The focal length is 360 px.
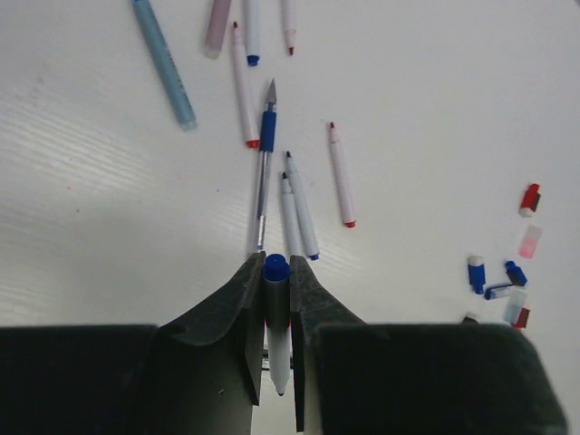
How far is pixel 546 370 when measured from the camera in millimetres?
460

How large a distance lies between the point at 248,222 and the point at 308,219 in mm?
49

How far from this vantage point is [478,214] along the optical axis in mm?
381

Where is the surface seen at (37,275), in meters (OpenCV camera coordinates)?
(-0.150, 0.031, 0.206)

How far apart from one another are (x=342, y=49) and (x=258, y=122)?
0.101 metres

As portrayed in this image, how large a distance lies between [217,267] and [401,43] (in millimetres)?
256

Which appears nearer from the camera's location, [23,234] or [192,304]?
[23,234]

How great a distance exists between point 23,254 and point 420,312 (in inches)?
12.86

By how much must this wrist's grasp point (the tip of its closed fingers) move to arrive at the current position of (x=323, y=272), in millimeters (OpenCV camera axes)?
(32, 25, 146)

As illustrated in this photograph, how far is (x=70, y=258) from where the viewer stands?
0.213m

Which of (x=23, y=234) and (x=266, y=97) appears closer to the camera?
(x=23, y=234)

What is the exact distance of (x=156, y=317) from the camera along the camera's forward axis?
0.237 m

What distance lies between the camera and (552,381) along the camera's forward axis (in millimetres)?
467

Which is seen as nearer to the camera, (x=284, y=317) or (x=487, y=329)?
(x=487, y=329)

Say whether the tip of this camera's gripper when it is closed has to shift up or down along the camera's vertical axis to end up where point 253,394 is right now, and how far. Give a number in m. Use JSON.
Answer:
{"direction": "down", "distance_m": 0.033}

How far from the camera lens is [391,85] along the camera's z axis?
0.318 metres

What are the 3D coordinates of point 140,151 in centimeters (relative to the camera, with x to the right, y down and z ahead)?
(-9.8, -4.6, 22.7)

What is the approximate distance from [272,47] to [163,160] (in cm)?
11.8

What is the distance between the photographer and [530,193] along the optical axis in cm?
41.4

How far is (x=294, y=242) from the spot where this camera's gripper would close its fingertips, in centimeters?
12.8

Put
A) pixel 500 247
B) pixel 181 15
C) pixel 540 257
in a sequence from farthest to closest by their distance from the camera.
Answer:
pixel 540 257
pixel 500 247
pixel 181 15

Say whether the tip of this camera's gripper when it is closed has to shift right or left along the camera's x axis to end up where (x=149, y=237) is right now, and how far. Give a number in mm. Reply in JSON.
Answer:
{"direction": "left", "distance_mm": 89}

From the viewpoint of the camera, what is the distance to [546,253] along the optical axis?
1.464ft

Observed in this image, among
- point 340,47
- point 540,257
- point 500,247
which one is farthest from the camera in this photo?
point 540,257

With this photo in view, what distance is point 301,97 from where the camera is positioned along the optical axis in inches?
10.94

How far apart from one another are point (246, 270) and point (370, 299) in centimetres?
22.3

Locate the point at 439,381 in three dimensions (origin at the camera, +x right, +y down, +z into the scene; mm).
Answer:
(13, 14, 31)
